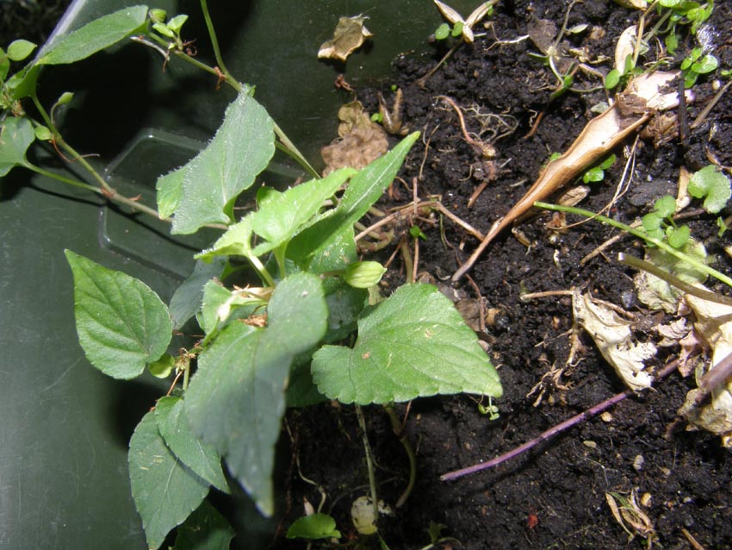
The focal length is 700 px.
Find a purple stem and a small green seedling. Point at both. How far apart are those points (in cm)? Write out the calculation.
Purple stem: at (554, 430), depth ≈ 16.8 cm
Small green seedling: at (666, 223), depth ≈ 16.2 cm
Offset across the image ≈ 5.5 cm
Depth offset = 16.8 - 16.2 = 0.6 cm
Straight-line distance = sqrt(offset across the image^2 + depth offset^2) = sqrt(5.5^2 + 0.6^2) = 5.5 cm
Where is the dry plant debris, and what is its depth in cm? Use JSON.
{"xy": [345, 39], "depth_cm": 19.5}
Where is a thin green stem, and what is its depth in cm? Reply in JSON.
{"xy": [369, 460], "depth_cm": 18.1}
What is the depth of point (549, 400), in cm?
17.1
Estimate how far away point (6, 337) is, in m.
0.18
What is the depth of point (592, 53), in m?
0.18
